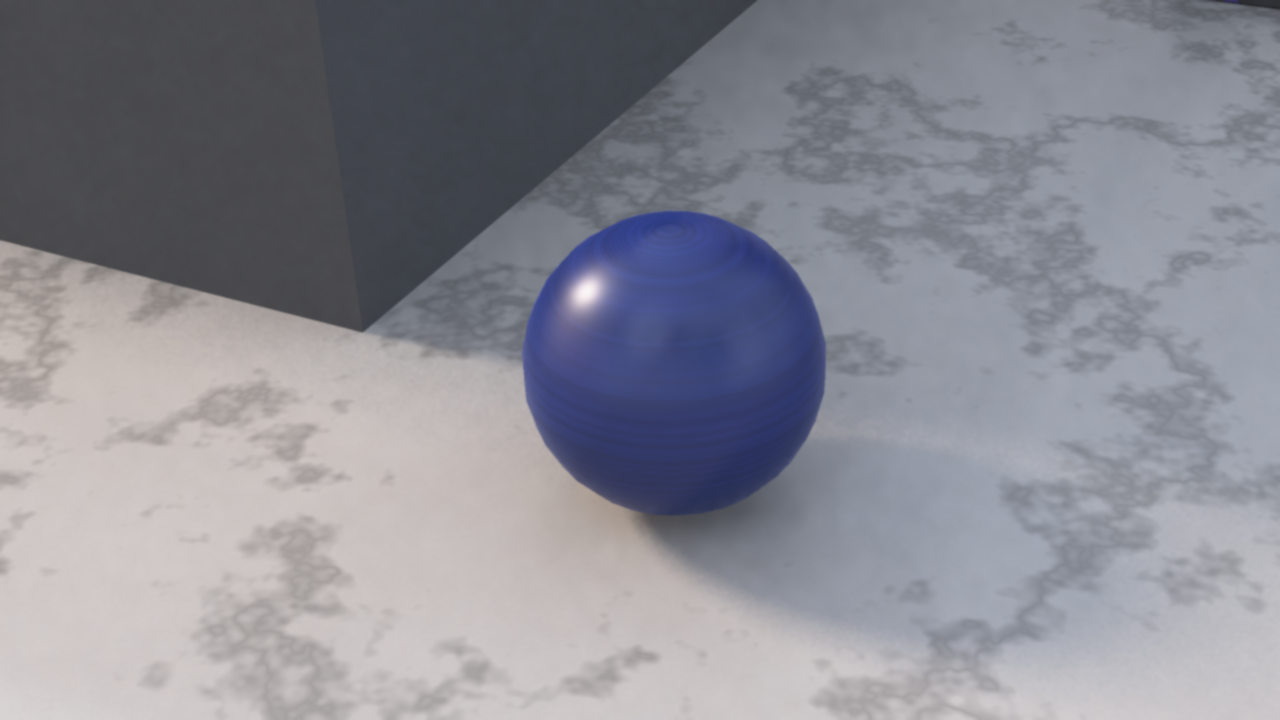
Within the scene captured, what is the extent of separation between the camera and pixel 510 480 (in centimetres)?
26.9

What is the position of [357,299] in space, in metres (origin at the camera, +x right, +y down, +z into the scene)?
(-0.047, -0.010, 0.303)

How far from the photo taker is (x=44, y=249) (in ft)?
1.098

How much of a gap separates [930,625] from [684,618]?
3.3cm

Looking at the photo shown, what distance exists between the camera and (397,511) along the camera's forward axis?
263 millimetres

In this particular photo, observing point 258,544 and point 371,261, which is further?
point 371,261

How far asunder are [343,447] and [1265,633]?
0.136m

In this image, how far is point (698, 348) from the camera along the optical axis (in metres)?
0.233

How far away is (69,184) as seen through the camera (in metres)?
0.322

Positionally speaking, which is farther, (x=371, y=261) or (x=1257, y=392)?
(x=371, y=261)

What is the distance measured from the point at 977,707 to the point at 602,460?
58mm

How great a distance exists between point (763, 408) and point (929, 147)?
13.6cm

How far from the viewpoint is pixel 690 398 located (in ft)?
0.765

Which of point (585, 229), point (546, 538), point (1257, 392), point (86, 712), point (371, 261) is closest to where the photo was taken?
point (86, 712)

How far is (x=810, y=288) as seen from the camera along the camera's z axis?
12.31 inches

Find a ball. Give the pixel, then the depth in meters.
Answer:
(674, 363), 0.233 meters

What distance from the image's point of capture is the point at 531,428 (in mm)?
280

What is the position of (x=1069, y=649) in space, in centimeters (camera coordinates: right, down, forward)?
(5.5, 3.7, 23.3)
